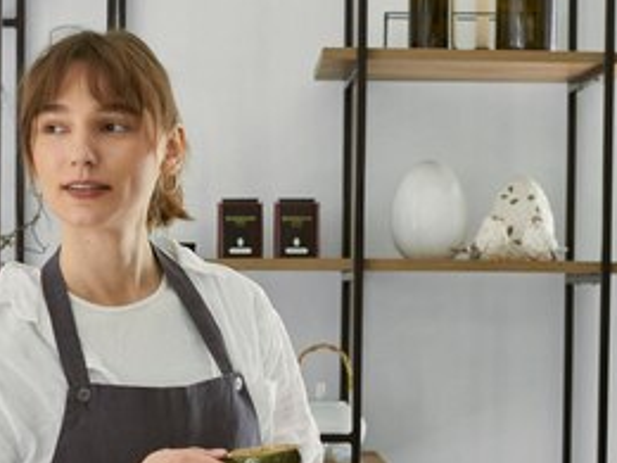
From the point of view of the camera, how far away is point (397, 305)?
4053 millimetres

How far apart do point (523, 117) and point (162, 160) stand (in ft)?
6.44

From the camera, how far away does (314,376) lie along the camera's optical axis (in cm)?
400

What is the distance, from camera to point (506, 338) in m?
4.06

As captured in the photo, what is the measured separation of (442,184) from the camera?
380 centimetres

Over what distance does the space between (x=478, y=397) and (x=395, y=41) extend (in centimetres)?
82

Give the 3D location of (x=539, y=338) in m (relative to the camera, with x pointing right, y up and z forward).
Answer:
(0.52, -0.24, 4.07)

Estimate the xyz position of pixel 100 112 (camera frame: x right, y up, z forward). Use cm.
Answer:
(-24, 14, 212)

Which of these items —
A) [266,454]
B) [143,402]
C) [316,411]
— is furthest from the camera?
[316,411]

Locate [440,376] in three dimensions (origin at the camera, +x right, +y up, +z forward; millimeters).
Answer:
(297, -327, 4053)

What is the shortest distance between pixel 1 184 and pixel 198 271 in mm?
1680

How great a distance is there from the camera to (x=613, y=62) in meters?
3.67

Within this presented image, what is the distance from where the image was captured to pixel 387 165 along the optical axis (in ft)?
13.3

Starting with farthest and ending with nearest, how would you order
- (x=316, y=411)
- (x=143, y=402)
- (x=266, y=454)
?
(x=316, y=411), (x=143, y=402), (x=266, y=454)

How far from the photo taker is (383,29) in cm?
405

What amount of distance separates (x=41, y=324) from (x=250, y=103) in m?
1.97

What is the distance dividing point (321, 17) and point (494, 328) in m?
0.80

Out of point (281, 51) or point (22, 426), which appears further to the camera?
point (281, 51)

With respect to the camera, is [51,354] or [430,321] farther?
[430,321]

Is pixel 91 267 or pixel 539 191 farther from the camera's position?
pixel 539 191

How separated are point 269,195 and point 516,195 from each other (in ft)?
1.89

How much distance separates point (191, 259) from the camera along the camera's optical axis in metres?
2.29

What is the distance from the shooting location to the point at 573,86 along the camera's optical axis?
4014 mm
